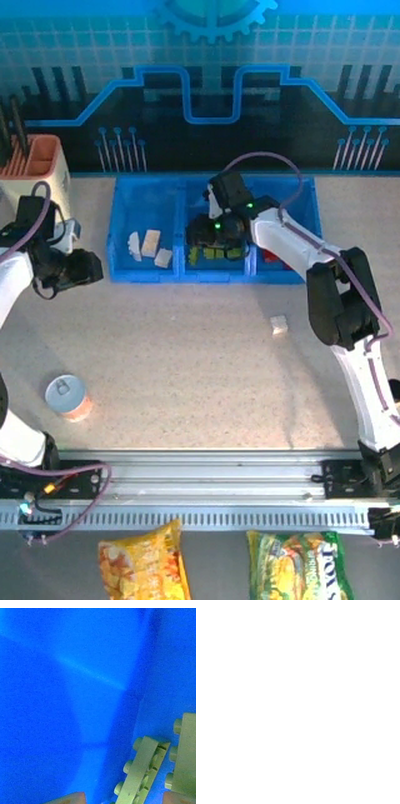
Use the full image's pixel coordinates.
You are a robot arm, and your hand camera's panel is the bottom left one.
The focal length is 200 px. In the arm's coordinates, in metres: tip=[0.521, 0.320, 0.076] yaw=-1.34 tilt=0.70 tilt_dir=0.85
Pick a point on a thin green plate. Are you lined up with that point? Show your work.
Thin green plate: at (137, 783)
Spot straight below the gripper: (153, 784)
Error right in the picture ≈ -0.005 m
Error up in the picture ≈ 0.003 m
Picture right, in the arm's axes = (cos(yaw), sin(yaw)) = (cos(-1.34), sin(-1.34)) = (0.229, -0.973)
Picture up, in the arm's axes = (-sin(yaw), cos(yaw)) = (0.973, 0.229)
Move = error right × picture right + error up × picture up = -0.005 × (0.229, -0.973) + 0.003 × (0.973, 0.229) = (0.002, 0.006) m
Goal = tip + move = (0.521, 0.320) + (0.002, 0.006) = (0.523, 0.326) m
Distance to move = √(0.002² + 0.006²) = 0.006 m
Lined up (within 0.02 m)? 0.006 < 0.02, so yes
